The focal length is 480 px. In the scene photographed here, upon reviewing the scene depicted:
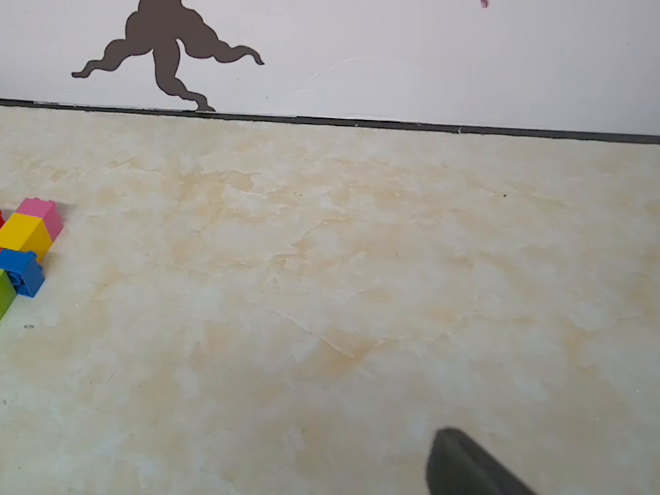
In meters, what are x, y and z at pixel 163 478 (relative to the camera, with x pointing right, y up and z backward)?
(-0.106, -0.135, -0.297)

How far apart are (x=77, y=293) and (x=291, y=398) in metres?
0.193

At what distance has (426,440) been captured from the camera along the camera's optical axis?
34.0 cm

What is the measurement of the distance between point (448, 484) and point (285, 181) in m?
0.402

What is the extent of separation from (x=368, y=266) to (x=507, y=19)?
296 mm

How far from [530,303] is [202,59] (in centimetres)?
40.6

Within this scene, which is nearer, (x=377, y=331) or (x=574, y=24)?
(x=377, y=331)

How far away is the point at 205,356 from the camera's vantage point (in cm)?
35.2

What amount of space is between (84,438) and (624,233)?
45.7 cm

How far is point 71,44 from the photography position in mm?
523

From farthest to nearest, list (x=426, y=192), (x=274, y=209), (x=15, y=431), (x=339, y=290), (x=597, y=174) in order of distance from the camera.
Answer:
(x=597, y=174) → (x=426, y=192) → (x=274, y=209) → (x=339, y=290) → (x=15, y=431)

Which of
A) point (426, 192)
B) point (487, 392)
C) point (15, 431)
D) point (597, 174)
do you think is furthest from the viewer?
point (597, 174)

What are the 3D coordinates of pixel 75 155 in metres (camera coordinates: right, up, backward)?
(-0.286, 0.095, -0.481)

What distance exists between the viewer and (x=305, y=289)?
40.3 centimetres

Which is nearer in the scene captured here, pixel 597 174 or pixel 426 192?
pixel 426 192

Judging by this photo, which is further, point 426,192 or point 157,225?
point 426,192

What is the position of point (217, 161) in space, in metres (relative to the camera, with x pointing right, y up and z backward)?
(-0.122, 0.087, -0.498)

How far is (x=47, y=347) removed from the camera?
0.336 meters

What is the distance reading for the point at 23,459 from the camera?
0.286 m

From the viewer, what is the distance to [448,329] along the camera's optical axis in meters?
0.397

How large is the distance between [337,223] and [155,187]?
18.6 centimetres

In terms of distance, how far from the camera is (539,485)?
33.4cm

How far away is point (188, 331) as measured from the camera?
1.194 ft
